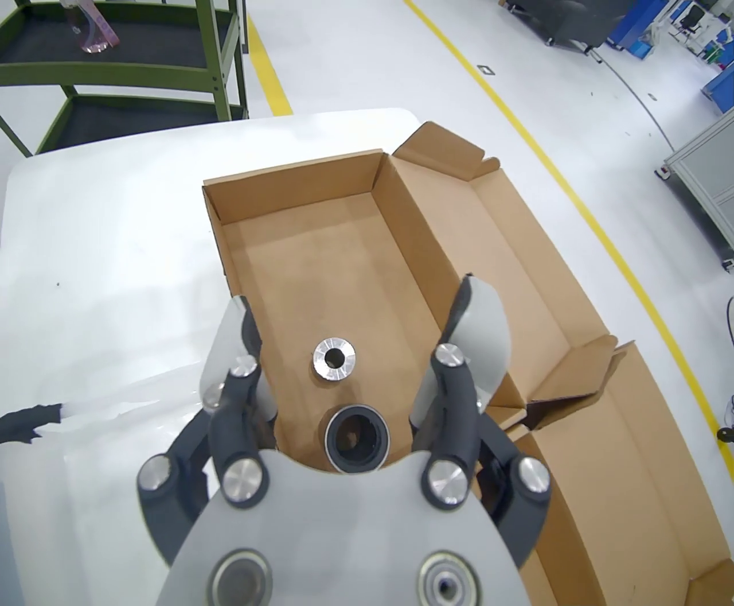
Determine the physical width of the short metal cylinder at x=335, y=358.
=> 3.9 cm wide.
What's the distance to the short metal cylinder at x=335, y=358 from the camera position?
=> The short metal cylinder at x=335, y=358 sits about 26.6 cm away.
